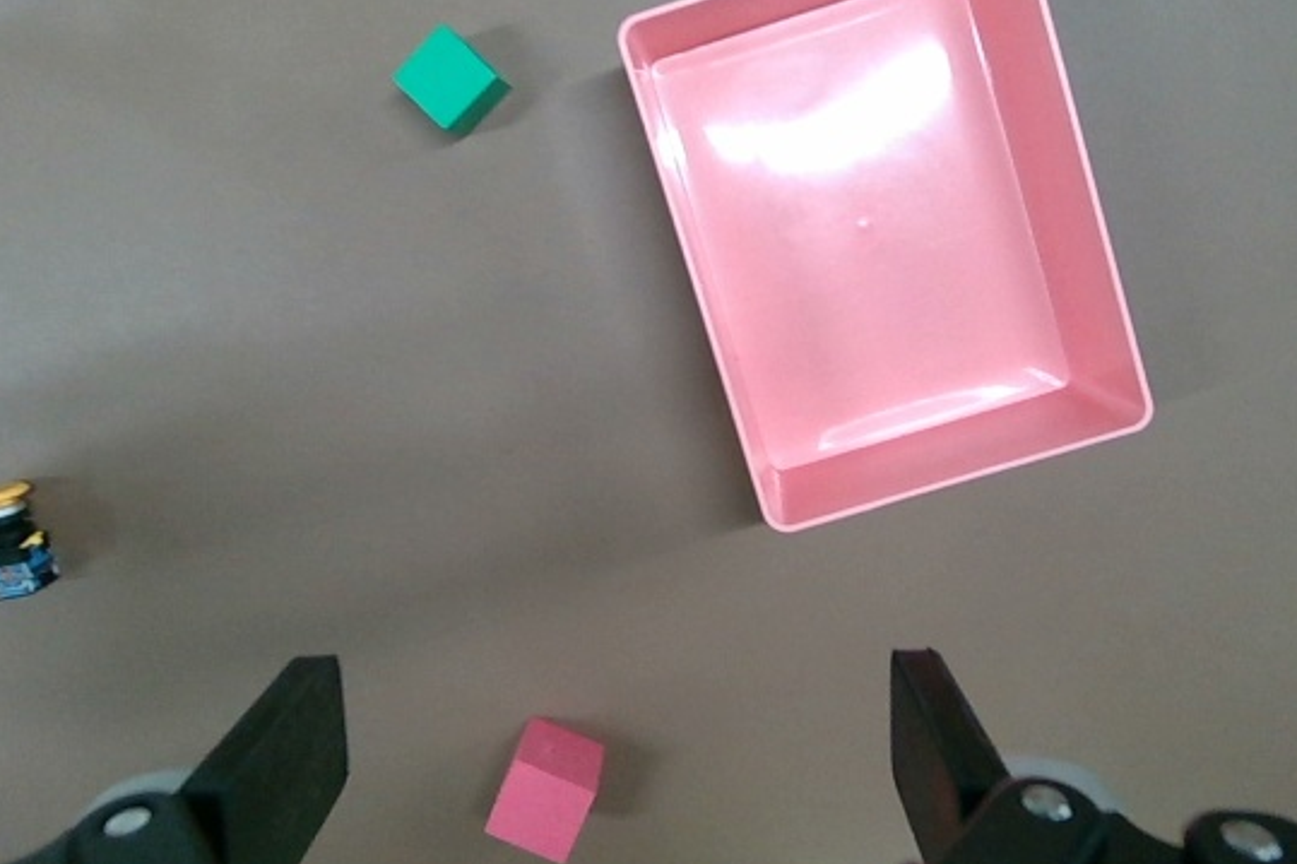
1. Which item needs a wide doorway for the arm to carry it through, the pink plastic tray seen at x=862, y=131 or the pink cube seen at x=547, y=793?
The pink plastic tray
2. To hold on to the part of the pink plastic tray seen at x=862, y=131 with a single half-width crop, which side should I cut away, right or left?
Left
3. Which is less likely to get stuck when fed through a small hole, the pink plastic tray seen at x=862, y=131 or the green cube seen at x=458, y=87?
The green cube
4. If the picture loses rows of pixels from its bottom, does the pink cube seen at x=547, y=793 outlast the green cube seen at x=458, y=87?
No
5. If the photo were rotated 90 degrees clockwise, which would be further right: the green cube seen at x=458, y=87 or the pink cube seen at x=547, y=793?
The green cube
